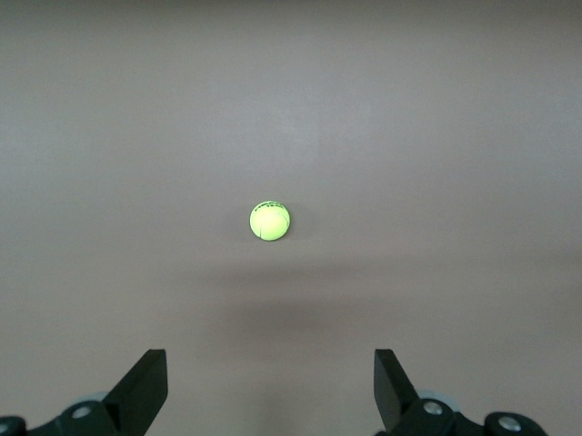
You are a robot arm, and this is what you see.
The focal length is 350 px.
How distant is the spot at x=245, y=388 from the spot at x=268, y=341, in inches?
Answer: roughly 4.2 in
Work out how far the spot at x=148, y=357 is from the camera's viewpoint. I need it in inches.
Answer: 5.9 in.
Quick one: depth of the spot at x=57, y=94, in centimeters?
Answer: Looks like 61.2 cm.
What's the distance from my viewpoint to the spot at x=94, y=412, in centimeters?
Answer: About 10.4 cm.
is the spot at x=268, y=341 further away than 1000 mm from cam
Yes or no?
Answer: no
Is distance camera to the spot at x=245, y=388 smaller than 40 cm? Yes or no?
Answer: no
